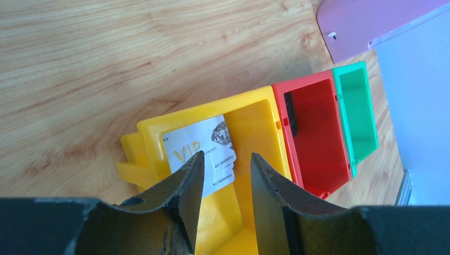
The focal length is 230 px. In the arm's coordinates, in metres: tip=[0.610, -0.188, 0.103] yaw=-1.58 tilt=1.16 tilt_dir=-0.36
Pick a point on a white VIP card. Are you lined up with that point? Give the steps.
White VIP card: at (204, 136)
Where the gripper would land, going straight down: (170, 158)
Error right in the picture ≈ 0.020 m
Error up in the picture ≈ 0.019 m
Picture right, in the arm's axes = (cos(yaw), sin(yaw)) = (cos(-1.58), sin(-1.58)) = (-0.009, -1.000)
Picture up, in the arm's axes = (-sin(yaw), cos(yaw)) = (1.000, -0.009)
Move = error right · picture right + error up · picture up = 0.020 · (-0.009, -1.000) + 0.019 · (1.000, -0.009) = (0.019, -0.020) m
Target = tip + move = (0.610, -0.188) + (0.019, -0.020) = (0.629, -0.208) m
Length of the move = √(0.019² + (-0.020)²) = 0.028 m
Lined up (within 0.02 m)? 0.028 ≥ 0.02, so no
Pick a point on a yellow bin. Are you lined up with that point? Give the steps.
Yellow bin: at (225, 230)
Where the gripper would land, going straight down: (170, 158)
Error right in the picture ≈ 0.070 m
Error up in the picture ≈ -0.077 m
Picture right, in the arm's axes = (cos(yaw), sin(yaw)) = (cos(-1.58), sin(-1.58)) = (-0.009, -1.000)
Picture up, in the arm's axes = (-sin(yaw), cos(yaw)) = (1.000, -0.009)
Move = error right · picture right + error up · picture up = 0.070 · (-0.009, -1.000) + (-0.077) · (1.000, -0.009) = (-0.078, -0.069) m
Target = tip + move = (0.610, -0.188) + (-0.078, -0.069) = (0.532, -0.257) m
Length of the move = √((-0.078)² + (-0.069)²) = 0.104 m
Lined up (within 0.02 m)? 0.104 ≥ 0.02, so no
